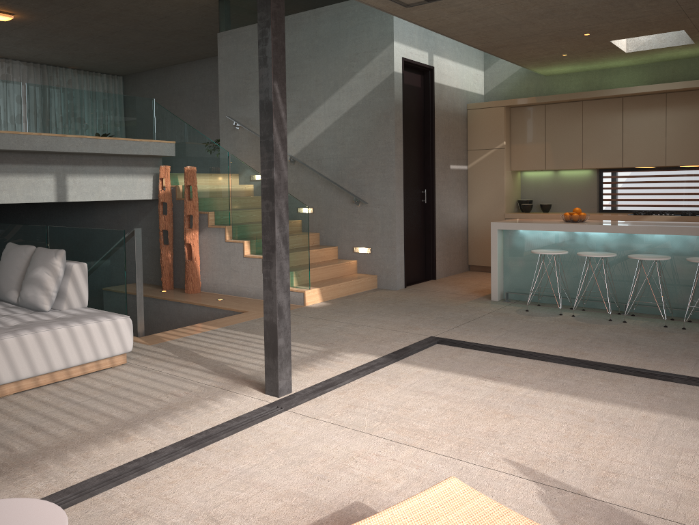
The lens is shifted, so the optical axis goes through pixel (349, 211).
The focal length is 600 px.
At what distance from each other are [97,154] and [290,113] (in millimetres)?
2683

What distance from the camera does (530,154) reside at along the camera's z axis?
891cm

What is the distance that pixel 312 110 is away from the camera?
843cm

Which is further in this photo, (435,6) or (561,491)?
(435,6)

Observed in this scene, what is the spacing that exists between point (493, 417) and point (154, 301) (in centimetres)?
522

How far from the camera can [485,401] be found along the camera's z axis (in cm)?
375

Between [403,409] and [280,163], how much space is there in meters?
1.68

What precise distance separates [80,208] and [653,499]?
29.6 ft

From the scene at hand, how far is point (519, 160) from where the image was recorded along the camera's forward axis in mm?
9001

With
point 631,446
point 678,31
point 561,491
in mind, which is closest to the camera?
point 561,491

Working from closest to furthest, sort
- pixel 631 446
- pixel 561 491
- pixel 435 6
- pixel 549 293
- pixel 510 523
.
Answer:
1. pixel 510 523
2. pixel 561 491
3. pixel 631 446
4. pixel 435 6
5. pixel 549 293

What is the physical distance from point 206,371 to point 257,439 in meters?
1.28

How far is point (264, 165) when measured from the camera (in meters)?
3.81

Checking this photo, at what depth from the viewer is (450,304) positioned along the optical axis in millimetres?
6734

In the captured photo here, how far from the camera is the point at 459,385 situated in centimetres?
407

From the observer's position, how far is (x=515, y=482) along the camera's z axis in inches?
107

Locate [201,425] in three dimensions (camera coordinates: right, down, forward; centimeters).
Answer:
(-83, 120, 339)

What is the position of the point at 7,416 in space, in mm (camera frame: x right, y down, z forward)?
(-2025, 1210, 3568)

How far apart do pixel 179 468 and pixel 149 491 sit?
0.23 metres

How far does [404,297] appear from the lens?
7191mm

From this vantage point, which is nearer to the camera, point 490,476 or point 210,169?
point 490,476

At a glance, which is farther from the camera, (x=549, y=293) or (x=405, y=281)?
(x=405, y=281)

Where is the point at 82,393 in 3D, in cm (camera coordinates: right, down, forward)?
(-175, 119, 396)
